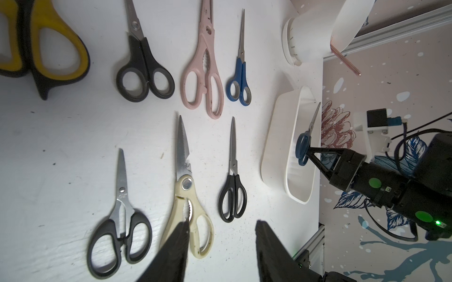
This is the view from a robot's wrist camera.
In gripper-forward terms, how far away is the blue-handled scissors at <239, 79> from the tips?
24.0 cm from the fingertips.

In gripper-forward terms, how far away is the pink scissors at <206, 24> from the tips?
21.9 cm from the fingertips.

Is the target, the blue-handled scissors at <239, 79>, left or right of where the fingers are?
Right, as far as I can tell.

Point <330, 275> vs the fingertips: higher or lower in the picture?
In the picture, point <330, 275> appears lower than the fingertips.

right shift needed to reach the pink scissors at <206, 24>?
no

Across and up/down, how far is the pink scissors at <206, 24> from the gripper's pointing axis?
In the tool frame, pointing the fingers straight at the pink scissors at <206, 24> calls for a shift of 2.5 cm to the left and 12.3 cm up.

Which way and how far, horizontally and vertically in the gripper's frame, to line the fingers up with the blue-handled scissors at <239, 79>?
Move the gripper 2.9 cm to the right and 4.6 cm up.

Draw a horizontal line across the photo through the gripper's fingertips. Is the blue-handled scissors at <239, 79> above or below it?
The blue-handled scissors at <239, 79> appears above the gripper's fingertips in the photo.

